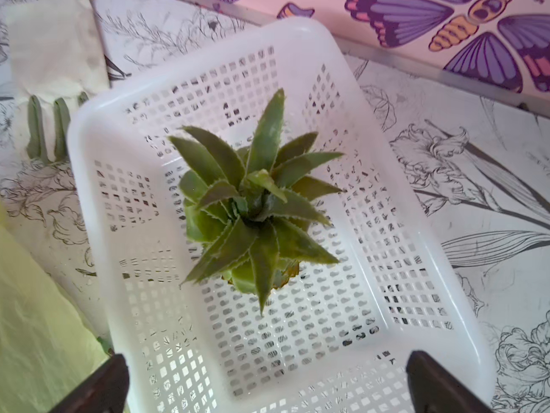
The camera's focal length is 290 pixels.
distance camera the point at (x=274, y=152)
I need it in cm. -> Around 13.7 centimetres.
Distance between the point at (x=368, y=109) and the point at (x=30, y=304) please
I need it in cm. -> Around 31.0 centimetres.
How far is it from the point at (x=498, y=366) over to the point at (x=548, y=257)? I need it in cm. -> It comes to 12.8 centimetres.
Find the distance between the point at (x=30, y=304) and the camera. I need it in cm. -> The camera is 20.6 centimetres from the point at (x=30, y=304).
For this image, determine the depth of the point at (x=27, y=47). I need it in cm. -> About 39.9 centimetres from the camera.
